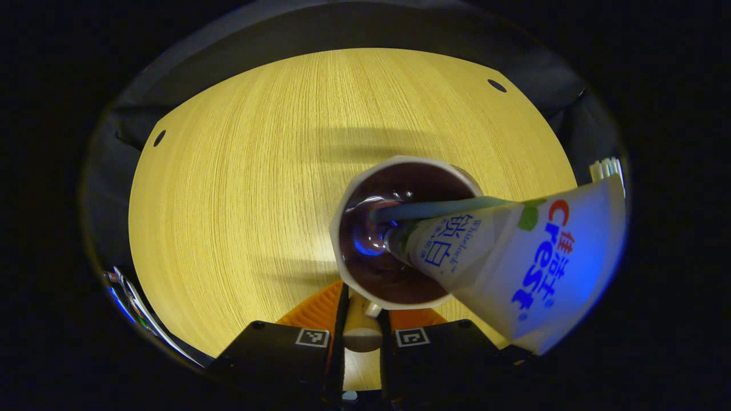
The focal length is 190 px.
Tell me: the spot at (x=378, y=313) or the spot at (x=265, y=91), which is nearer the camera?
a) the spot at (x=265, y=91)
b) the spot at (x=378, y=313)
b
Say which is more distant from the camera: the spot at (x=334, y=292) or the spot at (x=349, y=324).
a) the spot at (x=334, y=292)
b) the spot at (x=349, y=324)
a
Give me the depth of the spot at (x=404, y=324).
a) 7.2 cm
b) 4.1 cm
a
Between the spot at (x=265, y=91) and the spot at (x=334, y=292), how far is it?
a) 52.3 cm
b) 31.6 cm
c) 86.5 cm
b
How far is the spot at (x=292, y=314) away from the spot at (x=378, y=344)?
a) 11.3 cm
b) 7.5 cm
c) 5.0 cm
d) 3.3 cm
c
